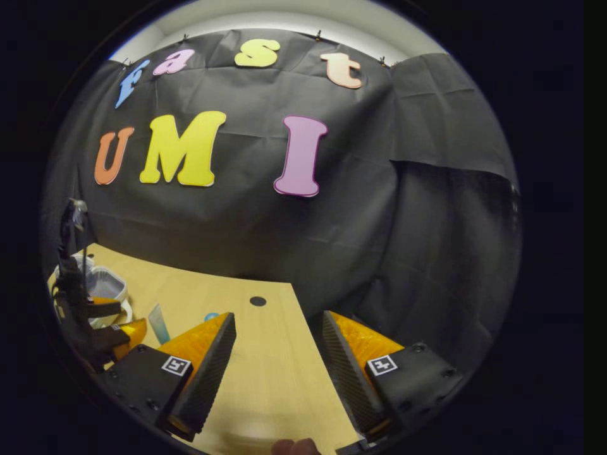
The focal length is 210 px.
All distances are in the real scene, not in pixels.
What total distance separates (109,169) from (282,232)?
82.7 centimetres

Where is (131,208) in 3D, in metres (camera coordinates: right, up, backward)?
(-0.697, 0.111, -0.635)

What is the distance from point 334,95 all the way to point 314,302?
3.374 ft

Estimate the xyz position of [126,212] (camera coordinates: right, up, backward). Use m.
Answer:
(-0.726, 0.099, -0.630)

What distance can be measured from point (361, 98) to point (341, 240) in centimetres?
72.9

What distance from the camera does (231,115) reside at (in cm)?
64.9

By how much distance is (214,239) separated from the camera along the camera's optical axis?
28.95 inches

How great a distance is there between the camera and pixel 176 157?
643mm

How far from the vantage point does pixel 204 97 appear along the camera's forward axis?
1.975 ft

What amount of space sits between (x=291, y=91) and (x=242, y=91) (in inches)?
7.50

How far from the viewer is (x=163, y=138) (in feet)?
2.006

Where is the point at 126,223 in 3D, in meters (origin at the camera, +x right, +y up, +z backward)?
(-0.730, 0.044, -0.637)

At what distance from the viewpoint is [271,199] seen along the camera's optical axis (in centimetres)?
74.6

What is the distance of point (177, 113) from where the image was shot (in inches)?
23.64

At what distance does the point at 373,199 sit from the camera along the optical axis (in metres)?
0.839

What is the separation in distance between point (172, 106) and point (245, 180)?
0.515 metres

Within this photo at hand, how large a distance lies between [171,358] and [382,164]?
37.16 inches

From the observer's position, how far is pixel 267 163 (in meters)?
0.712
